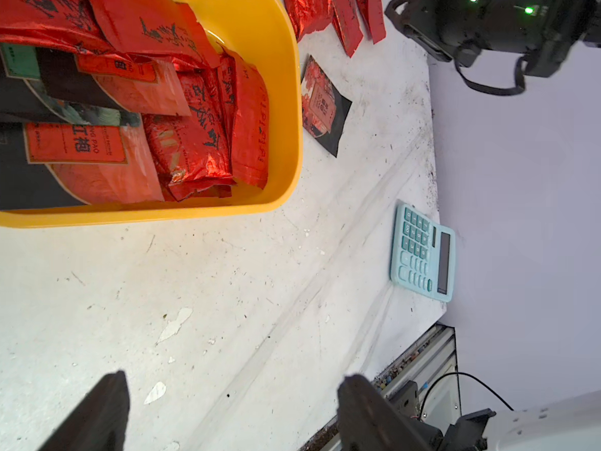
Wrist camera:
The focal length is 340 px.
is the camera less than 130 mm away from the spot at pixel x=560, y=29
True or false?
False

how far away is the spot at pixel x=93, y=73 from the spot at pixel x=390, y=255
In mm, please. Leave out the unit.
480

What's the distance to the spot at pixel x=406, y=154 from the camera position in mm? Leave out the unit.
619

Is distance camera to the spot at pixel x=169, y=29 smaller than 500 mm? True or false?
True

